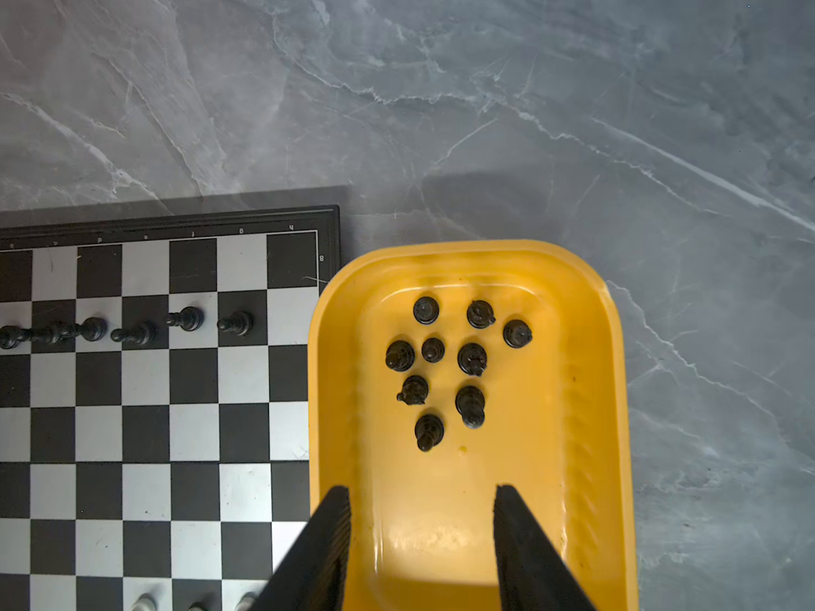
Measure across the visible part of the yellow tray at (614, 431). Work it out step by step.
True size ≈ 16.2 cm
Edges: (309, 446), (628, 435)
Size in the image = √((628 - 309)² + (446 - 435)²) = 319 px
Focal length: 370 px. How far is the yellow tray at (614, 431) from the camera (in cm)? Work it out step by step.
Depth = focal length × true size / size in the image = 370 × 16.2 / 319 = 18.8 cm
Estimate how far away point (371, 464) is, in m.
0.255
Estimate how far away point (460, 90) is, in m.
0.266
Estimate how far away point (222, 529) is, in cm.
24.7
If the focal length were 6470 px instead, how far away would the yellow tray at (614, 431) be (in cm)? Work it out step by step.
Depth = focal length × true size / size in the image = 6470 × 16.2 / 319 = 328.6 cm
